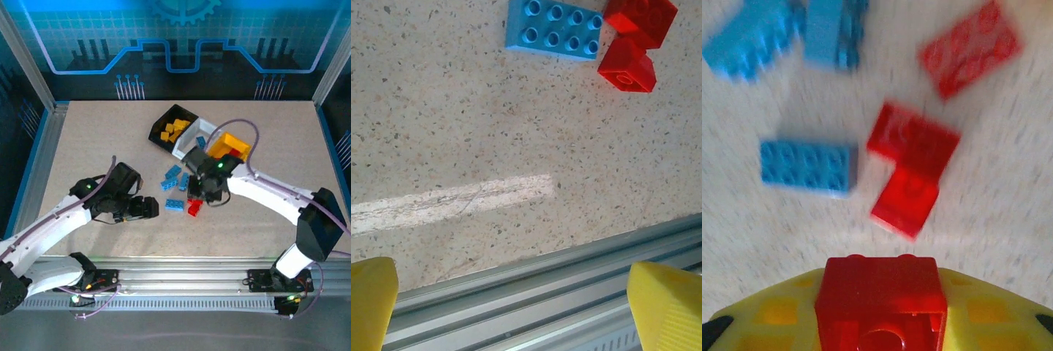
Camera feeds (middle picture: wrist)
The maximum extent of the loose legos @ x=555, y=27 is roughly 7 centimeters.
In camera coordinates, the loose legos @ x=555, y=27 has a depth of 19 centimeters.
